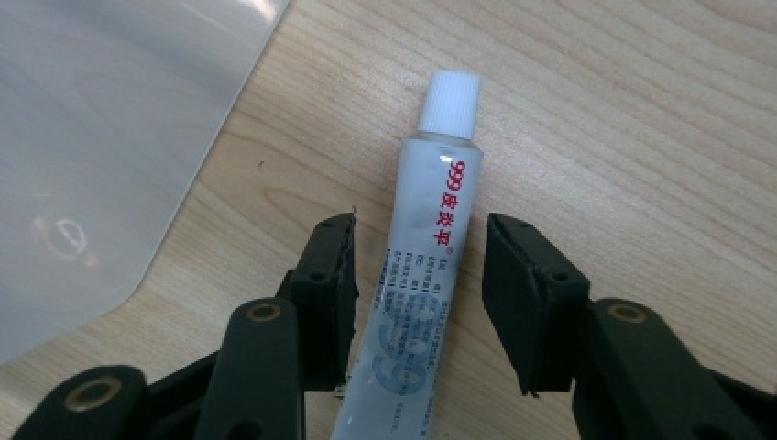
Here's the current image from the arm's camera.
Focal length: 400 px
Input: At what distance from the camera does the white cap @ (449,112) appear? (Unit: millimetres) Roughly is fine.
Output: 107 millimetres
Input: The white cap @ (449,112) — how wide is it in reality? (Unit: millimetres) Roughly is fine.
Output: 13 millimetres
